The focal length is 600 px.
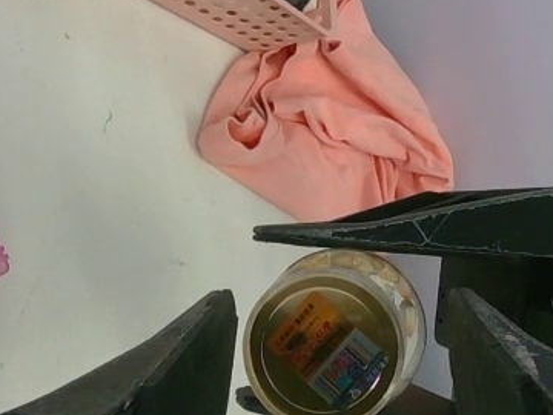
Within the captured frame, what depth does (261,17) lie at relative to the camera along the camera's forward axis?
1.620 feet

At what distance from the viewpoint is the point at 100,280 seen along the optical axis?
39.6 centimetres

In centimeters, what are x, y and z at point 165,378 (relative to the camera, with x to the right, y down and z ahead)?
(-1.7, 2.6, 9.4)

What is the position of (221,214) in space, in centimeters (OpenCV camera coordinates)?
(-4.3, 0.6, 49.4)

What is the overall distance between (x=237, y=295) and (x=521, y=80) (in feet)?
1.365

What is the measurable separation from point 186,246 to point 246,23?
0.190 metres

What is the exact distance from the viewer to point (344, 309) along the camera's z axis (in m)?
0.142

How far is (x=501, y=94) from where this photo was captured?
0.675 m

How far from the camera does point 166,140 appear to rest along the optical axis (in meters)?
0.464

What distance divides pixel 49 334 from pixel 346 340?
10.58 inches

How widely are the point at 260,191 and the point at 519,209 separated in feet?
1.227

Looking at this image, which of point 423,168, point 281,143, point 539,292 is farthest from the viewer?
point 423,168

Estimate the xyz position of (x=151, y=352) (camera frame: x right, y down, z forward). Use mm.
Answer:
(-21, 25, 105)

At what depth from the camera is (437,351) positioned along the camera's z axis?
722mm

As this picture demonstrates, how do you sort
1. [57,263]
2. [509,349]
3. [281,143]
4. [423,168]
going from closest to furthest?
1. [509,349]
2. [57,263]
3. [281,143]
4. [423,168]

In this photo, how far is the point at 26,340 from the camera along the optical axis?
351mm

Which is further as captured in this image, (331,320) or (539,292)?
(539,292)

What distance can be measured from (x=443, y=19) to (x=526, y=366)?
2.292 ft

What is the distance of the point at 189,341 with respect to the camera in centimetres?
11.0

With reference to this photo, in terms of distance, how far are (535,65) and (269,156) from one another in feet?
1.141

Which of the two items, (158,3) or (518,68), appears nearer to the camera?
(158,3)

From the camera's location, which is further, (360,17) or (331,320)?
(360,17)

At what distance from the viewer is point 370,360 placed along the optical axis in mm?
139
